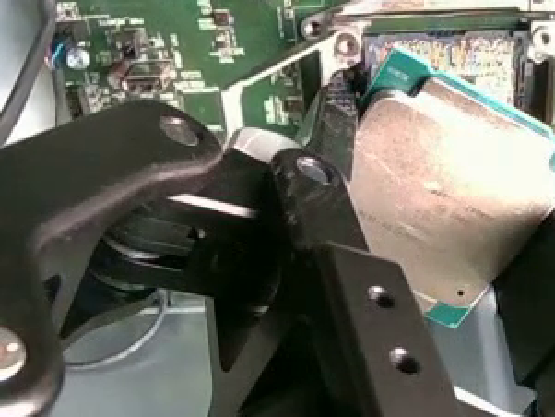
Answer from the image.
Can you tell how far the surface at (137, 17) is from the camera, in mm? 271 millimeters.
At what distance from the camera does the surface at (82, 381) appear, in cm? 29.9 centimeters.
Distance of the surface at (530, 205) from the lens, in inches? 5.5 inches.
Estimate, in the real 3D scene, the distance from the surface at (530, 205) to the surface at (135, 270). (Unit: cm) 7.7 centimeters.
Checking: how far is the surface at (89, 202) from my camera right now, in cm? 9.2 centimeters.
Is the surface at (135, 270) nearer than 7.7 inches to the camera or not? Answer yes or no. Yes.
